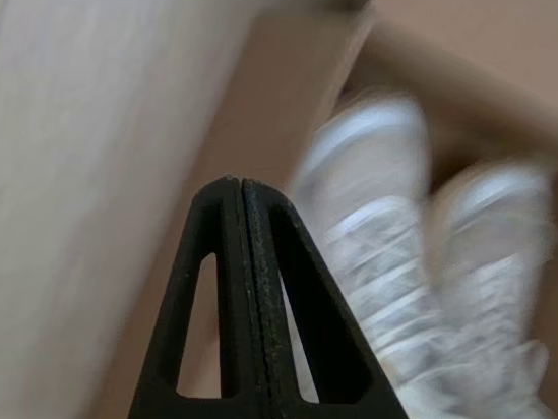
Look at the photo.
Query: What's the camera depth reading for the surface at 188,66?
Result: Depth: 0.396 meters.
Query: Work out how far the surface at 101,418 is from the camera's viewpoint.
Result: Roughly 0.426 meters from the viewpoint.
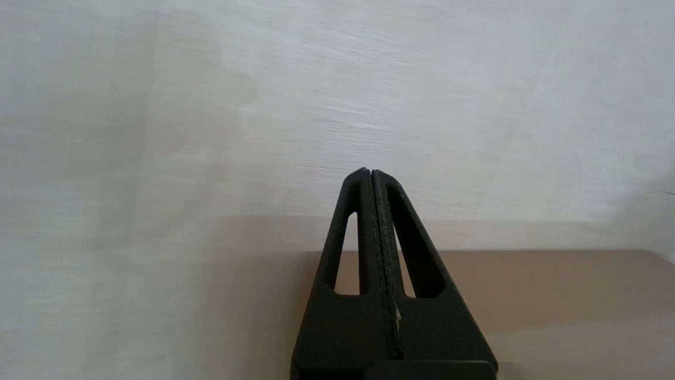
Query: What's the camera depth reading for the surface at 501,71?
Result: Depth: 0.198 meters.
Query: Work out how far the surface at 485,9 is from the camera's viewpoint.
Result: Roughly 0.182 meters from the viewpoint.
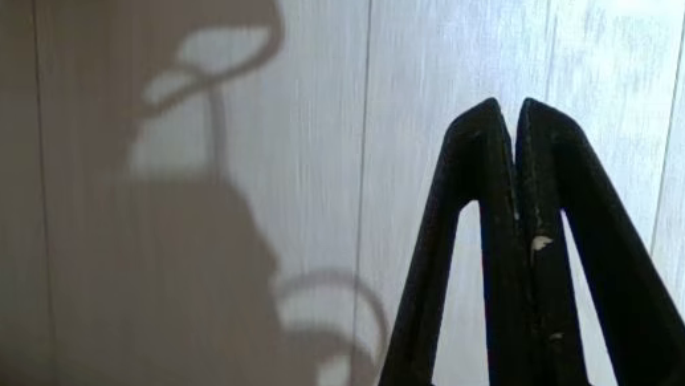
Query: What's the camera depth reading for the surface at 331,283?
Result: Depth: 0.576 meters.
Query: Work out how far the surface at 212,326 is from the camera's viewpoint.
Result: Roughly 0.593 meters from the viewpoint.
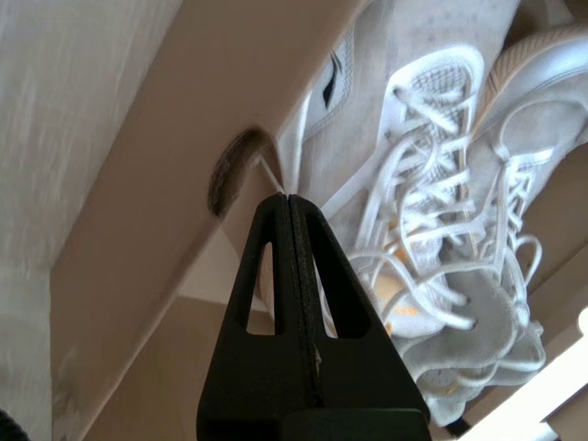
Query: What's the camera depth reading for the surface at 570,219?
Result: Depth: 0.294 meters.
Query: Work out how far the surface at 297,370 is from the camera's viewpoint.
Result: Roughly 0.077 meters from the viewpoint.
